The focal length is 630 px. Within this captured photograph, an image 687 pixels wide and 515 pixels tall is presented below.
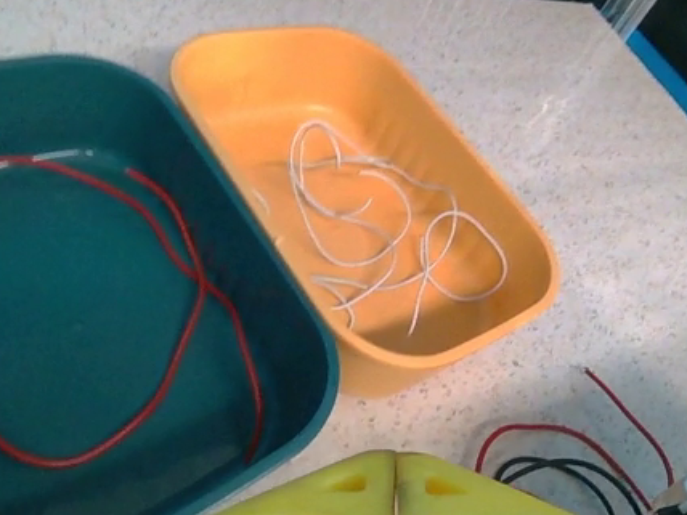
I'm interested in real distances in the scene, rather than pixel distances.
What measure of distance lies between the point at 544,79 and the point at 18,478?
1.805 feet

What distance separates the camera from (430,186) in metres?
0.423

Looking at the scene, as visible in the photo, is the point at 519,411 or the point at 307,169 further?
the point at 307,169

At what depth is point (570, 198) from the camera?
509 mm

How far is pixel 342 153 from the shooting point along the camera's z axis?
1.471 feet

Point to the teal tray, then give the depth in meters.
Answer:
[294,331], 0.298 meters

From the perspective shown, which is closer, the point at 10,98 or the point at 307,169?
the point at 10,98

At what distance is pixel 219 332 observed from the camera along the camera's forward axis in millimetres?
336

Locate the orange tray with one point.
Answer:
[421,355]

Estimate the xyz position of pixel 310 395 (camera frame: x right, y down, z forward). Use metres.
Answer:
(-0.014, 0.062, 0.284)

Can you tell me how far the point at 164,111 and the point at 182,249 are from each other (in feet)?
0.249

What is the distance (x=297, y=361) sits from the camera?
0.981 ft

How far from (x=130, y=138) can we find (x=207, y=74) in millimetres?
64

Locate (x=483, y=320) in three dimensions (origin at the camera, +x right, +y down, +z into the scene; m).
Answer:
(0.089, 0.039, 0.388)

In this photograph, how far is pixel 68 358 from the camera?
30.7cm

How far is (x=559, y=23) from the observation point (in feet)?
2.276

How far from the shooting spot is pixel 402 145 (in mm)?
438

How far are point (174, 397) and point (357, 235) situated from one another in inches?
6.13

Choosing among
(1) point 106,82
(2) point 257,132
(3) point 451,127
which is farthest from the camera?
(2) point 257,132
